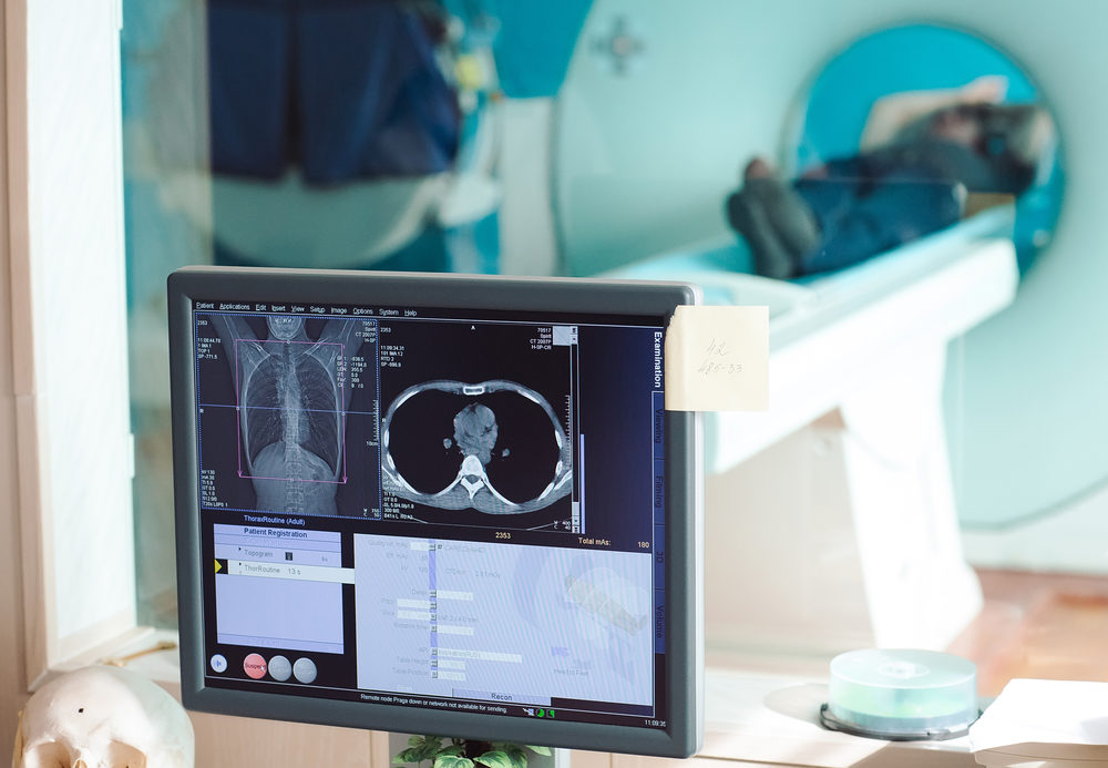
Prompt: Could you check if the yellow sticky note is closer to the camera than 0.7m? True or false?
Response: false

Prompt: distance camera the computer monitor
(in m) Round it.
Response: 1.5

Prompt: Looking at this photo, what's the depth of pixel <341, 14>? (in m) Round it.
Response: 2.2

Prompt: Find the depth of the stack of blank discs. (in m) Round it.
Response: 1.6

